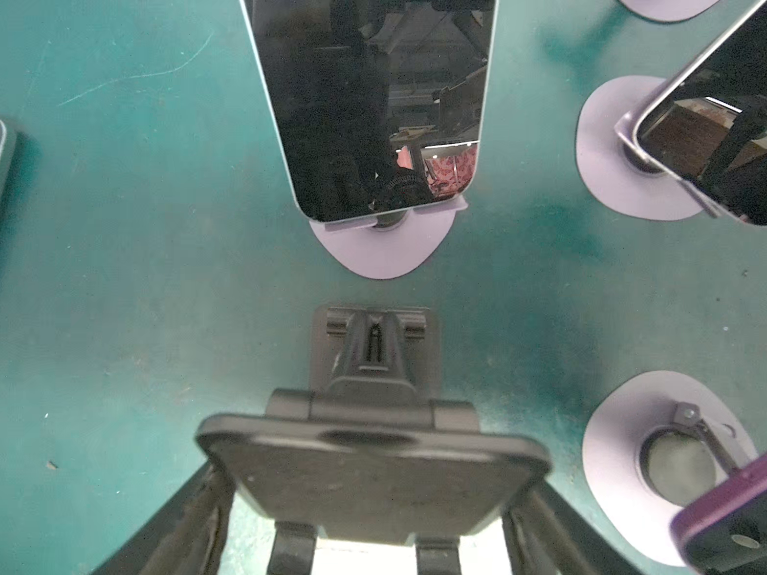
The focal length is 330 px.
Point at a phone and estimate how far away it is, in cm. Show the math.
Position in the image: (734, 127)
Endpoints: (726, 31), (726, 214)
Span in the image = 214 - 31 = 183 px
Real span: about 6.8 cm
Distance from the camera = focal length * real span / span in the image = 330 * 6.8 / 183 = 12.3 cm
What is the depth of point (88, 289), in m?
0.19
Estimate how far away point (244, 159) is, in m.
0.20
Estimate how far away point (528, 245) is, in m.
0.19
